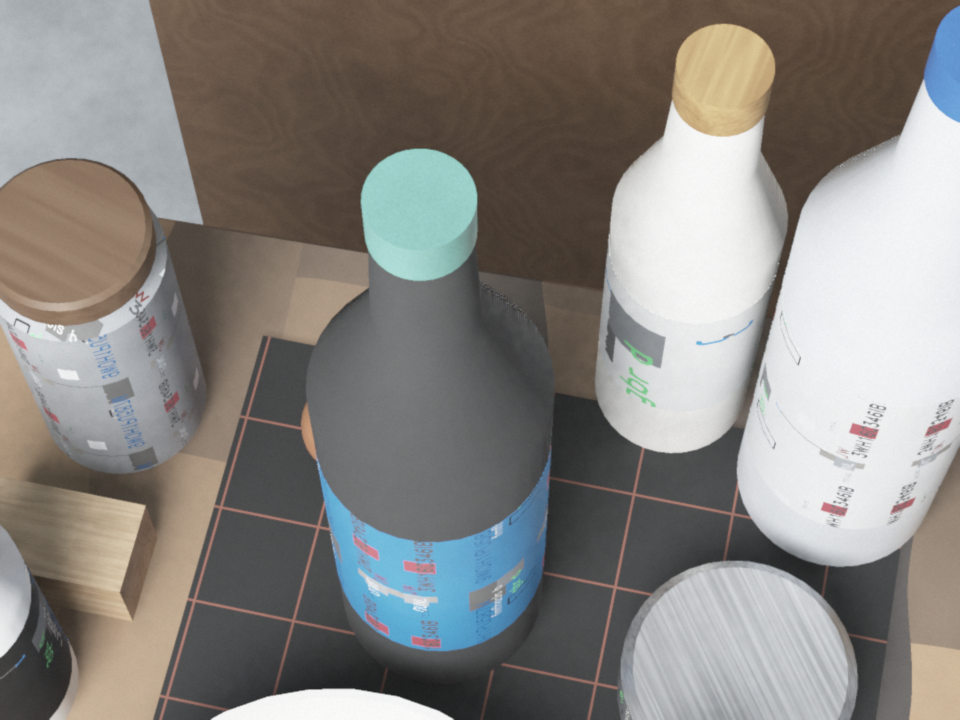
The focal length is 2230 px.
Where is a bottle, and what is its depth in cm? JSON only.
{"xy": [433, 436], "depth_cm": 64.7}
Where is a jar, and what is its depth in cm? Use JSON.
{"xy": [97, 316], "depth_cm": 75.1}
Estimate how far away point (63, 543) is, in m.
0.823
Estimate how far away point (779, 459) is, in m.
0.796
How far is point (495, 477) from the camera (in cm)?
66.5
